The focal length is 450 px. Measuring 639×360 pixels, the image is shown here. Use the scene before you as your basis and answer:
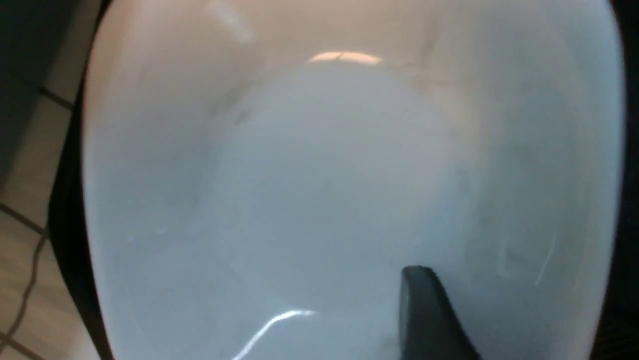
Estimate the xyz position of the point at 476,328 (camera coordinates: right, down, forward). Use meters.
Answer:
(0.043, 0.040, 0.126)

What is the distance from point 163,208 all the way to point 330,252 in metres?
0.06

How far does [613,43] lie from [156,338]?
15.2cm

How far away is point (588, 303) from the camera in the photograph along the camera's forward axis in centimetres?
10.1

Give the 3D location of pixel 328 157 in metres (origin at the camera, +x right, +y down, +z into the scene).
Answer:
(0.002, -0.009, 0.135)

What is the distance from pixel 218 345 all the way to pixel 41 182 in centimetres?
8.3

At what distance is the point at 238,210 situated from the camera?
144mm

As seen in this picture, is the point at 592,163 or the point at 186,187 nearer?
the point at 592,163

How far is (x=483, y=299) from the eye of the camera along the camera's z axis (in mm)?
127

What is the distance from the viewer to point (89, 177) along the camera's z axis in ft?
0.46

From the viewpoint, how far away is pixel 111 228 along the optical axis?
0.14m

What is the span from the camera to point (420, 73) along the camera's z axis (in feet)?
0.42

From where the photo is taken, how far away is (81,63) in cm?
14.5

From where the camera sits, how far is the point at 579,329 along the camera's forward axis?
9.9cm

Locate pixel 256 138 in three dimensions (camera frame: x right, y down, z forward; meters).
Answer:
(-0.020, -0.015, 0.140)

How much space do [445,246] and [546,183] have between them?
0.03 m

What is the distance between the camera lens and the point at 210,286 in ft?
0.47

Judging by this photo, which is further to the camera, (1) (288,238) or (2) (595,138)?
(1) (288,238)

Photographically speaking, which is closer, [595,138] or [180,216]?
[595,138]

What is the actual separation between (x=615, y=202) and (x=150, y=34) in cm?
13.8

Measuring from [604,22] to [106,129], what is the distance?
0.14 meters
